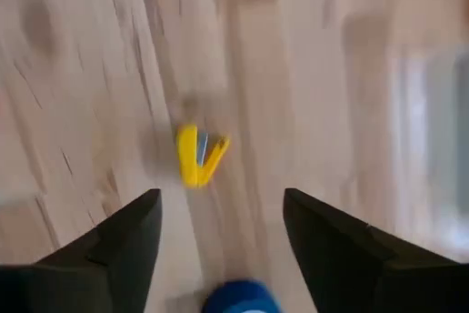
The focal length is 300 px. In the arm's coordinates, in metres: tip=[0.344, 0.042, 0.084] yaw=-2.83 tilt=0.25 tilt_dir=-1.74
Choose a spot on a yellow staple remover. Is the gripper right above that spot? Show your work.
Yellow staple remover: pixel (201, 154)
Going straight down, the gripper lands at: (199, 162)
Offset right in the image: about 0.002 m
Offset up in the image: about 0.004 m
Image right, in the arm's axes = (cos(yaw), sin(yaw)) = (cos(-2.83), sin(-2.83)) = (-0.952, -0.307)
Image up, in the arm's axes = (-sin(yaw), cos(yaw)) = (0.307, -0.952)
Move = offset right * image right + offset up * image up = 0.002 * (-0.952, -0.307) + 0.004 * (0.307, -0.952) = (-0.001, -0.004) m
Goal = tip + move = (0.344, 0.042) + (-0.001, -0.004) = (0.343, 0.038) m
Distance to move = sqrt((-0.001)^2 + (-0.004)^2) = 0.004 m
Lined up (within 0.02 m)? 0.004 < 0.02, so yes
